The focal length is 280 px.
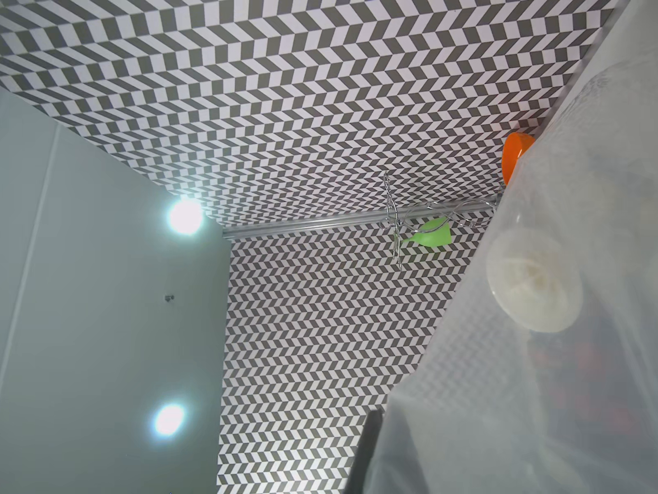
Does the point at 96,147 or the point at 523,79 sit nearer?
the point at 523,79

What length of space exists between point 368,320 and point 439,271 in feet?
0.859

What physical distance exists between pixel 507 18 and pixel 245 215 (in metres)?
0.742

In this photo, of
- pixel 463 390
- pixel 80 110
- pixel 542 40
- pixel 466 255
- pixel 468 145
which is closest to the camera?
pixel 463 390

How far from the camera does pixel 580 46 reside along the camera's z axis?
37.9cm

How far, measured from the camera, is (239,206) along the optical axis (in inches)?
32.72

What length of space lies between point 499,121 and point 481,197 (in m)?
0.337

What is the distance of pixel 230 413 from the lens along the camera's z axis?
857mm

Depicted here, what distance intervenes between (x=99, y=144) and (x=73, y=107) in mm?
84

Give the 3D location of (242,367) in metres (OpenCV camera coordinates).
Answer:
(-0.259, 0.345, 0.874)

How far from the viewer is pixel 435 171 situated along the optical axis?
696 mm

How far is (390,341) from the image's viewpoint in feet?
2.692

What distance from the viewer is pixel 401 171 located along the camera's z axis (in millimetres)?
697

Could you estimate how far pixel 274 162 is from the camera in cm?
64.4

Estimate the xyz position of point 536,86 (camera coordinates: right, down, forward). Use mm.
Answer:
(362, -261, 451)

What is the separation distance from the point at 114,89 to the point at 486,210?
91.2cm

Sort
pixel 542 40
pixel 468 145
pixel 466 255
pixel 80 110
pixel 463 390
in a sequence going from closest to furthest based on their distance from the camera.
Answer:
pixel 463 390, pixel 542 40, pixel 80 110, pixel 468 145, pixel 466 255

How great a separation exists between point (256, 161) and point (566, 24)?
22.69 inches

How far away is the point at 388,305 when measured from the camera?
83.9 centimetres

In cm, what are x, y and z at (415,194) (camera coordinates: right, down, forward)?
(26.0, -14.6, 80.3)

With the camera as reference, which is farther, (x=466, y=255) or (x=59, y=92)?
(x=466, y=255)

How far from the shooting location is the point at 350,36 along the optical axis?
0.379 m

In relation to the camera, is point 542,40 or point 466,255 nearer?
point 542,40
